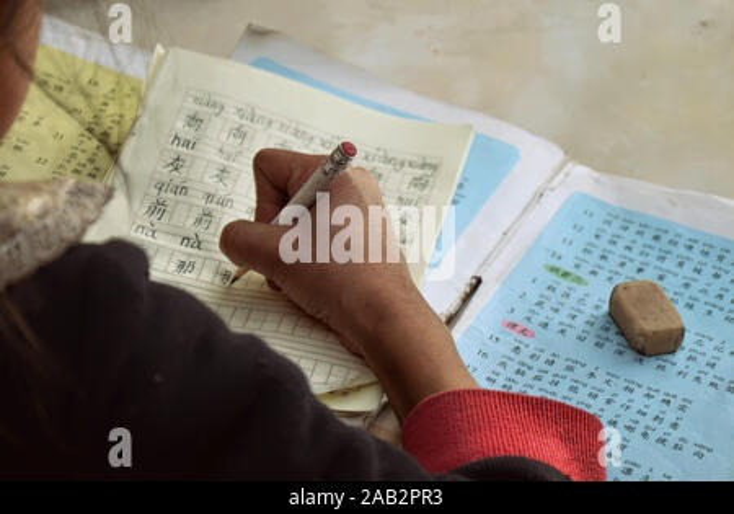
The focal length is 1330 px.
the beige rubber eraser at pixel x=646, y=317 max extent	37mm
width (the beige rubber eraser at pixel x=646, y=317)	25mm
